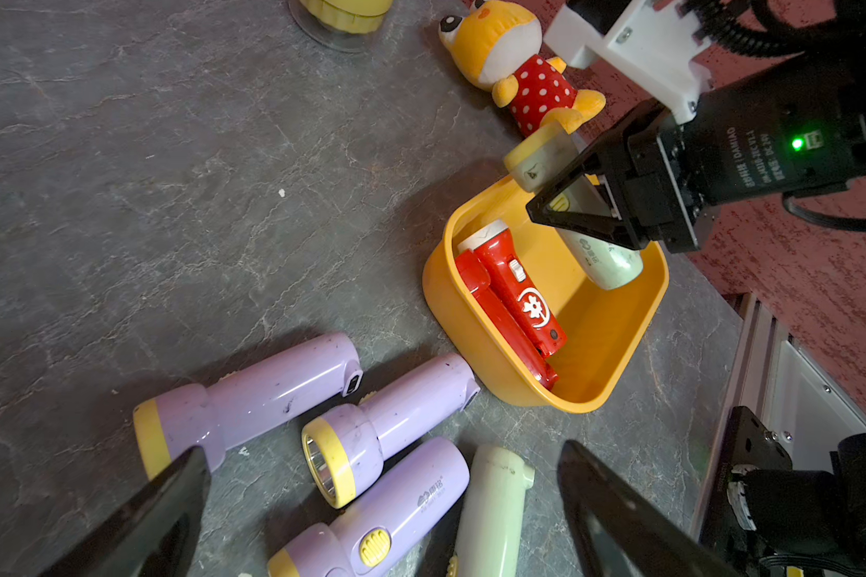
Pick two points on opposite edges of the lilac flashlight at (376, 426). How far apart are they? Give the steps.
True span ≈ 12.0 cm
Opposite edges: (312, 475), (464, 361)
Span in pixels = √((464 − 312)² + (475 − 361)²) = 190 px
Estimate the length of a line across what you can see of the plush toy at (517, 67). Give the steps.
True span ≈ 18.2 cm
Opposite edges: (470, 11), (572, 132)
Span in pixels = √((572 − 470)² + (132 − 11)²) = 158 px
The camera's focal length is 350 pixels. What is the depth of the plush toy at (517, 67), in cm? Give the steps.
Depth = focal length × true span ÷ span in pixels = 350 × 18.2 ÷ 158 = 40.3 cm
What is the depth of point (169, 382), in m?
0.212
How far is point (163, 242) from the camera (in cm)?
24.4
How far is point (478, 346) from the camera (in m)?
0.256
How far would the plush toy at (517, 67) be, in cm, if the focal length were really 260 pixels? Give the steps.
Depth = focal length × true span ÷ span in pixels = 260 × 18.2 ÷ 158 = 29.9 cm
